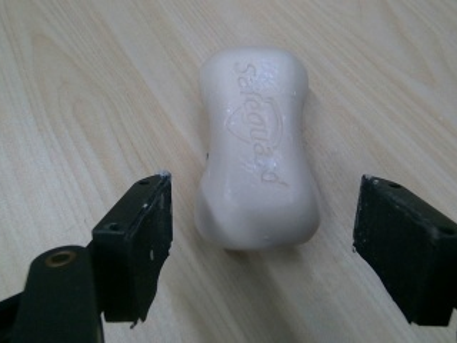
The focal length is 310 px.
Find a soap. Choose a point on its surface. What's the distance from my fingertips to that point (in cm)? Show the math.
Where the fingertips would meet: at (258, 189), depth ≈ 11.2 cm
Soap: at (257, 150), depth ≈ 12.2 cm
Ahead = object depth − fingertip depth = 12.2 − 11.2 = 1.0 cm
Right of the fingertips ≈ 0.1 cm
Down from the fingertips ≈ -1.5 cm
Straight-line distance = √(ahead² + right² + down²) = √(1.0² + 0.1² + (-1.5)²) = 1.8 cm
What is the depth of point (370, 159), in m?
0.16
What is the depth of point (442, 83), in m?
0.17
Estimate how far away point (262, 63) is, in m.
0.14
